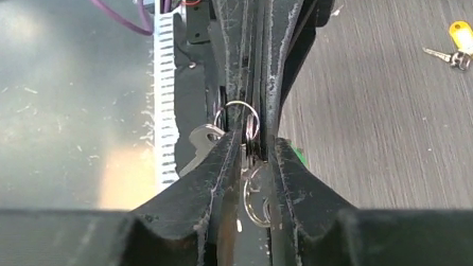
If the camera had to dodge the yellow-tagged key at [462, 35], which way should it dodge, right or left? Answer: left
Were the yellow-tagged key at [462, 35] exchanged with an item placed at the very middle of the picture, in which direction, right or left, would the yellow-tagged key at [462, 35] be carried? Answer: left
